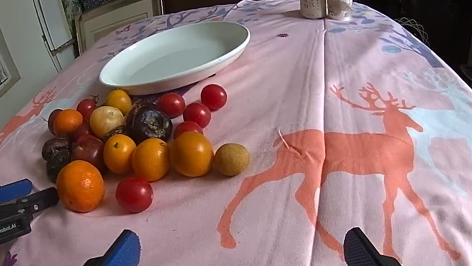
The vertical direction in the picture that takes the small tan round fruit at pixel (231, 158) to the plate at pixel (174, 58) is up.
Compared with the plate at pixel (174, 58), the small tan round fruit at pixel (231, 158) is, in distance from the camera, closer.
